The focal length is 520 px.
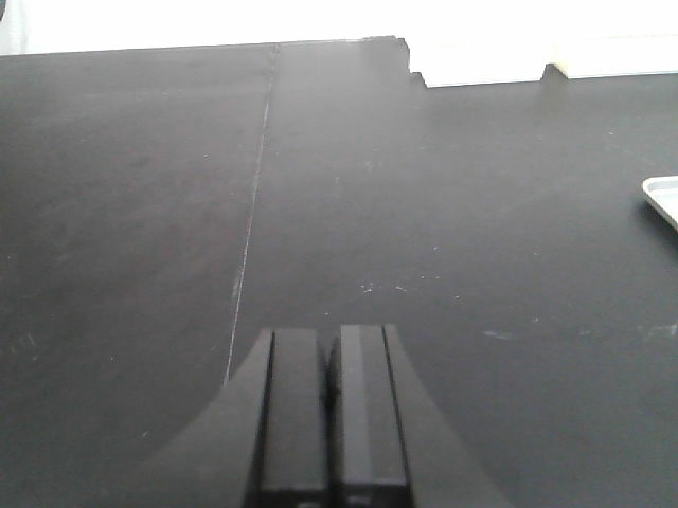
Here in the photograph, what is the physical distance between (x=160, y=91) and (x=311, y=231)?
13.39 inches

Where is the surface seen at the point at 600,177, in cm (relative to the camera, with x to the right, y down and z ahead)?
(21.9, -4.4, 42.7)

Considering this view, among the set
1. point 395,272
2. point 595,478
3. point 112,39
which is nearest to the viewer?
point 595,478

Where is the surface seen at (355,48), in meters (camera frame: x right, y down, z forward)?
(0.036, -0.253, 0.724)

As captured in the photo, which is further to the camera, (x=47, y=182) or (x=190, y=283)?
(x=47, y=182)

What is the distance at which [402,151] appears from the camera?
0.48 meters

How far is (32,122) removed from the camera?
56.6cm

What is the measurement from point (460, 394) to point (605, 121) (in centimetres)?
35.9

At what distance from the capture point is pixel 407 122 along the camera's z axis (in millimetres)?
529

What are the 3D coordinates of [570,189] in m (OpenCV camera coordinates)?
(0.189, -0.032, 0.414)

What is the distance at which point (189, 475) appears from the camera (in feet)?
0.22

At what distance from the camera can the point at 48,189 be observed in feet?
1.48

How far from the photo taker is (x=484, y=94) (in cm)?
57.2

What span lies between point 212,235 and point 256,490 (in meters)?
0.33

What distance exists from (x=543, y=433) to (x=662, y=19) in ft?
1.82

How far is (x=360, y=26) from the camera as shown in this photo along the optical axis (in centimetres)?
76.0

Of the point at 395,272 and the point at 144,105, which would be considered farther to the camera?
the point at 144,105

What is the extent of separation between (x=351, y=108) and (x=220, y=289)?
29.5cm

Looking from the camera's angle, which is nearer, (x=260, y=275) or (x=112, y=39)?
(x=260, y=275)

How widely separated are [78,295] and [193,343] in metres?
0.10

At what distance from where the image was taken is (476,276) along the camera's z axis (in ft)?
1.11

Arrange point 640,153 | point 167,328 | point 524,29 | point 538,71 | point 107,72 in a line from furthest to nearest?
point 107,72 > point 538,71 > point 524,29 > point 640,153 > point 167,328

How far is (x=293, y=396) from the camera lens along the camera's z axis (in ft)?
0.29
